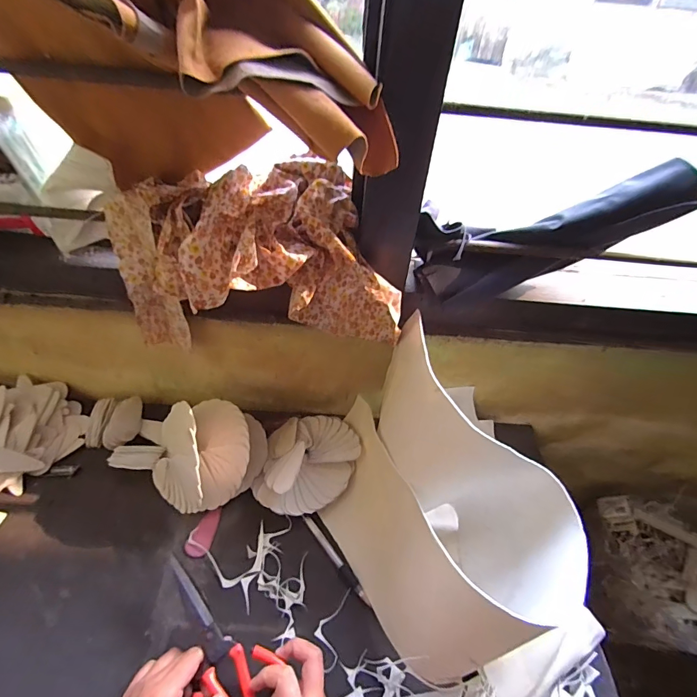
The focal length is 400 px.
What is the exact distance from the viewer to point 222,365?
0.568 metres

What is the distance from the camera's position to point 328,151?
328mm

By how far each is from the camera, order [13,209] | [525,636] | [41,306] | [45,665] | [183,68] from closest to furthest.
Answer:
[183,68] → [525,636] → [45,665] → [13,209] → [41,306]

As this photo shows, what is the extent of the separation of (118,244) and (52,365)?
0.836ft

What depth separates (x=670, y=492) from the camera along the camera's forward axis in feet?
2.490

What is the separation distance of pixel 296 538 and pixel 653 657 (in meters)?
0.803

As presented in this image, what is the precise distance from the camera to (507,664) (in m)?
0.408

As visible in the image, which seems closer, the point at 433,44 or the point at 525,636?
the point at 433,44

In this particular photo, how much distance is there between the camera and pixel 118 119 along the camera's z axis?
15.58 inches

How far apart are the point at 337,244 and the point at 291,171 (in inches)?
3.90

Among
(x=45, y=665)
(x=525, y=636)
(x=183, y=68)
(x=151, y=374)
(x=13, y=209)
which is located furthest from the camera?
(x=151, y=374)

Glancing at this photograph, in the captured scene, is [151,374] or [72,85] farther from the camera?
[151,374]

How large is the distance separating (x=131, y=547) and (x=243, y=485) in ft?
0.473

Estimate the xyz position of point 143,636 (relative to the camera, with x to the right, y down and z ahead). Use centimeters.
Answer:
(-21.9, 30.8, 42.5)

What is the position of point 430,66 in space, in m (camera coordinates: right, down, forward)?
(0.067, -0.231, 0.326)

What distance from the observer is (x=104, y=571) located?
0.463m

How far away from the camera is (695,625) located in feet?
2.095

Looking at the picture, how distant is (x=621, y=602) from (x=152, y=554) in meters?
0.786

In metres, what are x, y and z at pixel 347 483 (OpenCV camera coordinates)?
(-0.002, 0.181, 0.531)

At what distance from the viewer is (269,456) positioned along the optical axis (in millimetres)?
555

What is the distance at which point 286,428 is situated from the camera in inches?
22.94

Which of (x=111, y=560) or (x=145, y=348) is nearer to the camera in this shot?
(x=111, y=560)

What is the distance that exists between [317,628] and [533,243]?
493 mm
